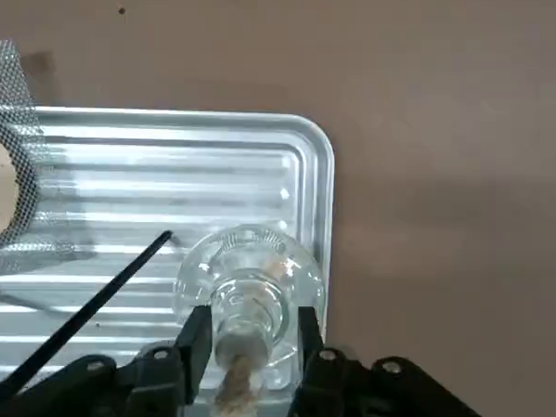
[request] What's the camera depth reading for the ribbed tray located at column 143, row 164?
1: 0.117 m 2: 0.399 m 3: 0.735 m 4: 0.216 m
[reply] 4: 0.216 m
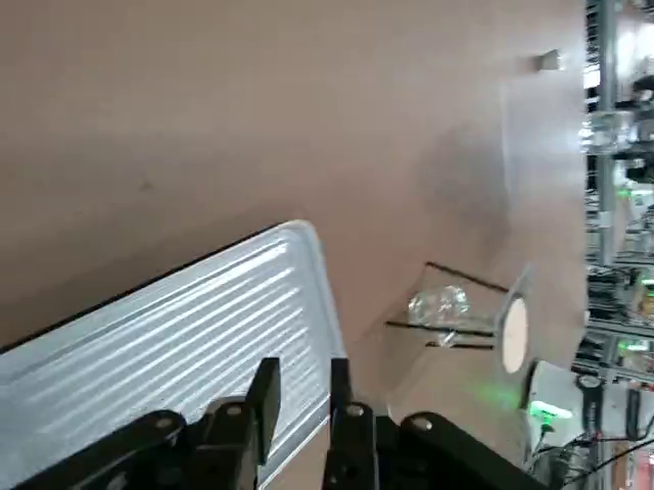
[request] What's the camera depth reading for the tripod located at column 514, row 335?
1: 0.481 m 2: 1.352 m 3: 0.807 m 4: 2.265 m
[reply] 1: 0.481 m
